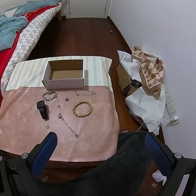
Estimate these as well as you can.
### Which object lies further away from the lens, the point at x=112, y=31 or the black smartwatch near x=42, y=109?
The point at x=112, y=31

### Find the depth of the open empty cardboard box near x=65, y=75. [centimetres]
49.5 centimetres

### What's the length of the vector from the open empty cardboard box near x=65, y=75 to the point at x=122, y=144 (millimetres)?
407 millimetres

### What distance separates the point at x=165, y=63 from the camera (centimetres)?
69.7 centimetres

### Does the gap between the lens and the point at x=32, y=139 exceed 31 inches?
Nope

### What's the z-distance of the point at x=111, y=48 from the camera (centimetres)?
135.1 centimetres

